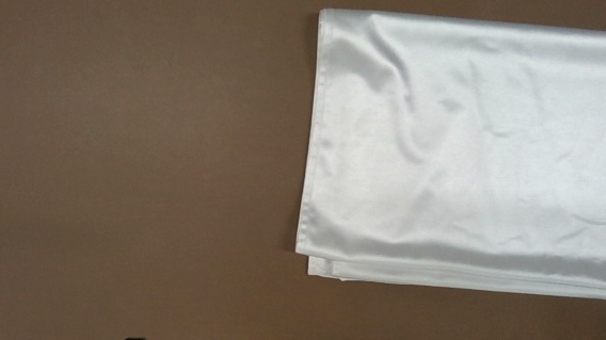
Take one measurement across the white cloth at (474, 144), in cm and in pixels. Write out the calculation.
True span ≈ 35.3 cm
Endpoints: (463, 287), (484, 21)
Apparent span = √((484 - 463)² + (287 - 21)²) = 267 px
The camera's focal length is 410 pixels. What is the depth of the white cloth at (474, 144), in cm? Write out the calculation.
Distance from the camera = focal length · true span / apparent span = 410 · 35.3 / 267 = 54.2 cm
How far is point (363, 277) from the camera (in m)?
0.570
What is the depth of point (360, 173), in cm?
55.4
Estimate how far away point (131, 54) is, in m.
0.535
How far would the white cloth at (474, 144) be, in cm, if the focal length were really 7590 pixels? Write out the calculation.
Distance from the camera = focal length · true span / apparent span = 7590 · 35.3 / 267 = 1003.5 cm
